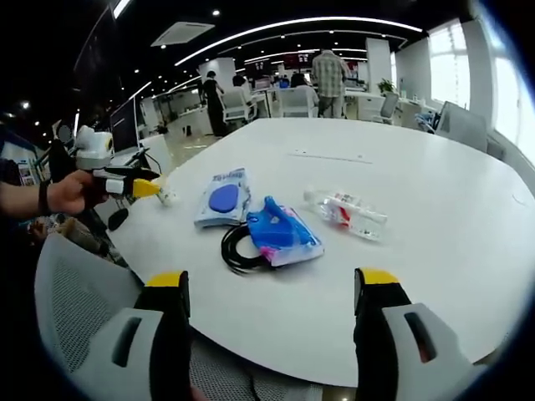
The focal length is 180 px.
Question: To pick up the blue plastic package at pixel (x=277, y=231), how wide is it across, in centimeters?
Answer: Roughly 8.1 centimeters.

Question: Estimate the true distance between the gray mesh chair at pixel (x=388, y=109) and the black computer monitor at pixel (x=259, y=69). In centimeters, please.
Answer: Roughly 251.8 centimeters.

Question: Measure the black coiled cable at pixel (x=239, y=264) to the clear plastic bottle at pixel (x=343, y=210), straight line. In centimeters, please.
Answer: Roughly 19.6 centimeters.

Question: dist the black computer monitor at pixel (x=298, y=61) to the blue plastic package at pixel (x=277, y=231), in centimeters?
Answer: Roughly 326.8 centimeters.

